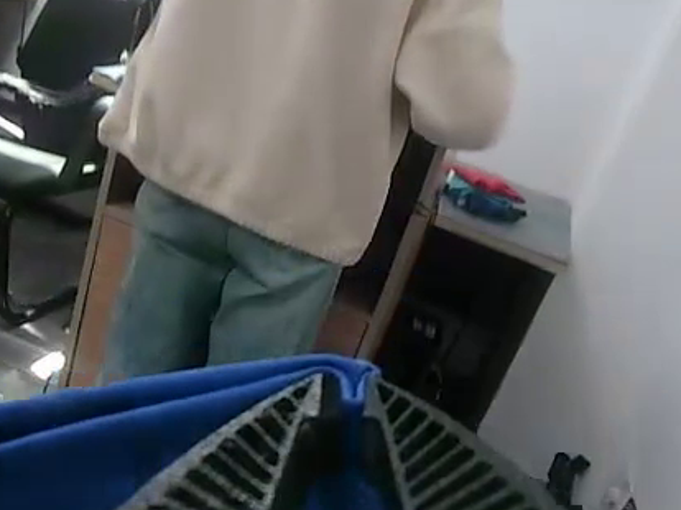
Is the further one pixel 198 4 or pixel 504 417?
pixel 504 417

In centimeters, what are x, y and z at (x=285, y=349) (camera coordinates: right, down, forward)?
(-8.7, 15.0, 118.8)

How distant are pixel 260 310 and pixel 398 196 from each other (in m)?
0.354

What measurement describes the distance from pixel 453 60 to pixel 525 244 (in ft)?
2.147

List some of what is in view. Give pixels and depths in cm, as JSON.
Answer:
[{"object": "person", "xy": [301, 71], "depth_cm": 99.1}]

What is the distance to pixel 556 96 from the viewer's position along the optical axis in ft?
6.413

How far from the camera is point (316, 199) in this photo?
3.484 ft

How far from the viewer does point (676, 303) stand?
4.260ft

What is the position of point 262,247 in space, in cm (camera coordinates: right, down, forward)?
(-11.4, -1.1, 110.1)

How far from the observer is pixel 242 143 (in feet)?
3.426

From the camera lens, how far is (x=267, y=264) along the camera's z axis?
1110 millimetres

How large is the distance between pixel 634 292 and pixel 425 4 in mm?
824

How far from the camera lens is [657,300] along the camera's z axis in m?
1.379

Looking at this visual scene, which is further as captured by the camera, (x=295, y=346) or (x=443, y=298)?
(x=443, y=298)

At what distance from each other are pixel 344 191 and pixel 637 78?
1.155m

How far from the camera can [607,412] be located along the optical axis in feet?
4.815

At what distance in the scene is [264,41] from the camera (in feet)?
3.299

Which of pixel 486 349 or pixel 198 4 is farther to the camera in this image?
pixel 486 349
